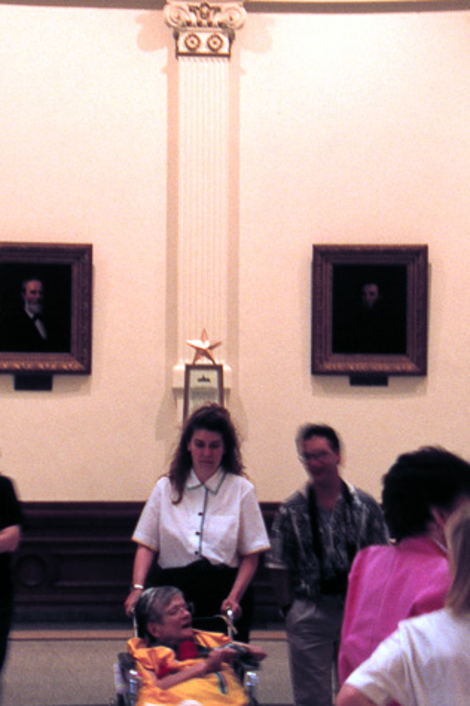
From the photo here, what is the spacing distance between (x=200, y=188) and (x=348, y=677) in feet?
29.5

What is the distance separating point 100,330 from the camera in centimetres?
1148

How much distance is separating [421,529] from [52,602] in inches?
333

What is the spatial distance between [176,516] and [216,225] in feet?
20.2

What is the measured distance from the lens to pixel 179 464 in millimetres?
5757

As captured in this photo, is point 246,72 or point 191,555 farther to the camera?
point 246,72

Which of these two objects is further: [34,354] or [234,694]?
[34,354]

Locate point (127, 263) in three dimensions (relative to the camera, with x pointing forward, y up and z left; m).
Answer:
(11.56, 0.79, 0.95)

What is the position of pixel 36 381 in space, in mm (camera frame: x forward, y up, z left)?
(11347, -245, 1732)

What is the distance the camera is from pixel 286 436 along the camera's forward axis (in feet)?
37.8

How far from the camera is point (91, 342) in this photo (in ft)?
37.5

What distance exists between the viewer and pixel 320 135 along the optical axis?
11.7 meters

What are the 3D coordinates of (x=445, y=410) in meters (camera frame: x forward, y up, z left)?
(11.56, -0.51, -1.85)

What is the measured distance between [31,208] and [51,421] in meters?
1.87

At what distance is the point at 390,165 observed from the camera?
462 inches

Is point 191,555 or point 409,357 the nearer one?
point 191,555

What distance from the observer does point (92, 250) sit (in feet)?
37.7

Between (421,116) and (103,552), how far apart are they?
4.76m

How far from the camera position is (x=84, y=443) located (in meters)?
11.4

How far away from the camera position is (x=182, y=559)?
5642 millimetres

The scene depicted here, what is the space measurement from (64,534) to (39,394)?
124 centimetres
